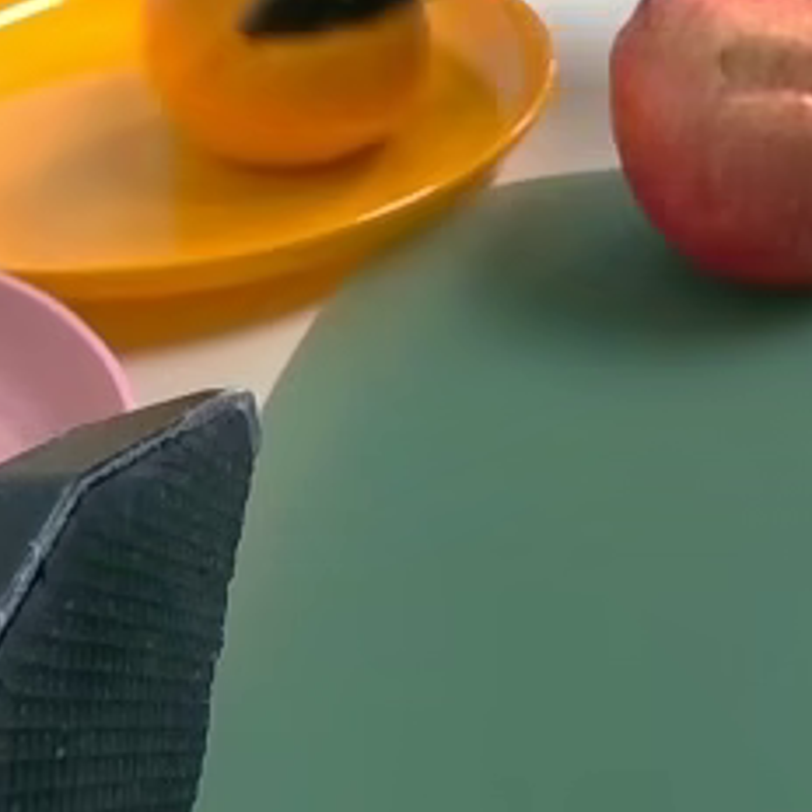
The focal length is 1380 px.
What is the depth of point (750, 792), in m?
0.21
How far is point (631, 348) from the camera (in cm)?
29.5
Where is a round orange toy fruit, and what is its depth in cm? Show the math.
Location: (278, 103)
Endpoints: (145, 38), (425, 38)
Size in the image = 425 − 145 = 280 px
Actual size ≈ 6.8 cm
Distance from the camera = focal length × actual size / size in the image = 1380 × 6.8 / 280 = 33.5 cm
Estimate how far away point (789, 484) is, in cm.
26.0
